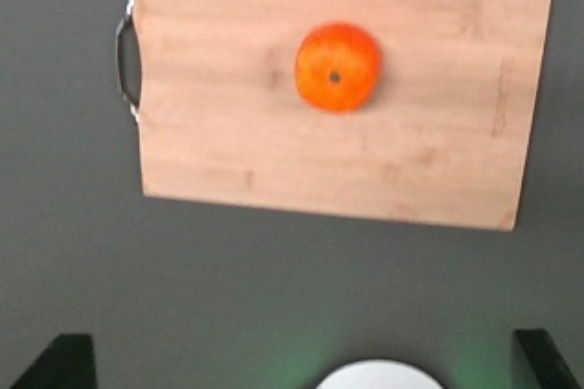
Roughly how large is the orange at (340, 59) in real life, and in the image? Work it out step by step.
True size ≈ 6.9 cm
Opposite edges: (317, 107), (357, 27)
Size in the image = √((357 − 317)² + (107 − 27)²) = 89 px
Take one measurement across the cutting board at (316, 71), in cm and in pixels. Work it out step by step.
True size ≈ 32.6 cm
Opposite edges: (140, 57), (537, 90)
Size in the image = √((537 − 140)² + (90 − 57)²) = 398 px
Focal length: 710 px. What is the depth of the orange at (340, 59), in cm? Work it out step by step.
Distance = focal length × true size / size in the image = 710 × 6.9 / 89 = 55.0 cm
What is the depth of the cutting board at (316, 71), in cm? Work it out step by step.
Distance = focal length × true size / size in the image = 710 × 32.6 / 398 = 58.2 cm
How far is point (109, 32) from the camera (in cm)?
59.5
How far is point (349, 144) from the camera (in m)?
0.600
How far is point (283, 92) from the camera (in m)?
0.590
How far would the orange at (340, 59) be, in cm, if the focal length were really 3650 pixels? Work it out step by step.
Distance = focal length × true size / size in the image = 3650 × 6.9 / 89 = 283.0 cm
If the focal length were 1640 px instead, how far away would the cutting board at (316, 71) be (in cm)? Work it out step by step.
Distance = focal length × true size / size in the image = 1640 × 32.6 / 398 = 134.3 cm
